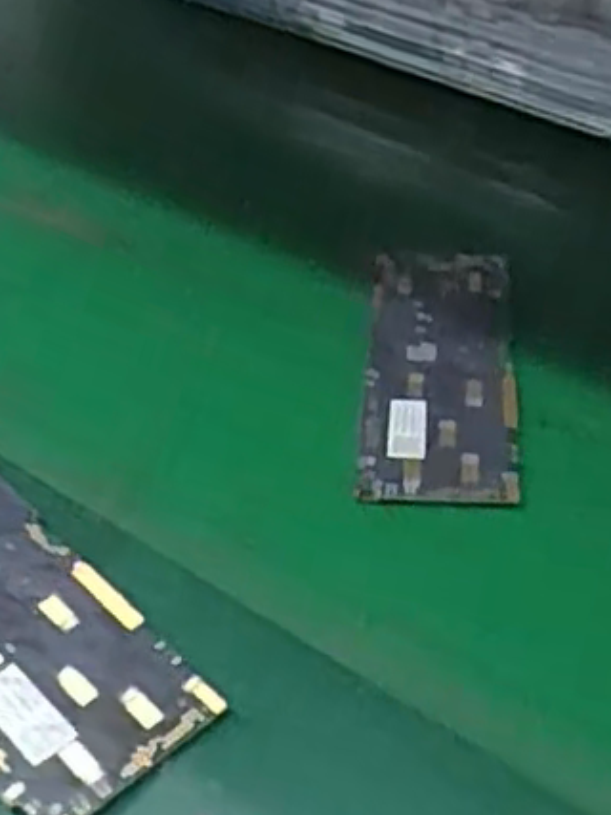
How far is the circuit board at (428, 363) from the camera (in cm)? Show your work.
Edges: (452, 254), (445, 504)
Actual size ≈ 7.7 cm
Apparent size = √((452 − 445)² + (504 − 254)²) = 250 px
Focal length ≈ 1160 px
Distance from the camera = focal length × actual size / apparent size = 1160 × 7.7 / 250 = 35.7 cm
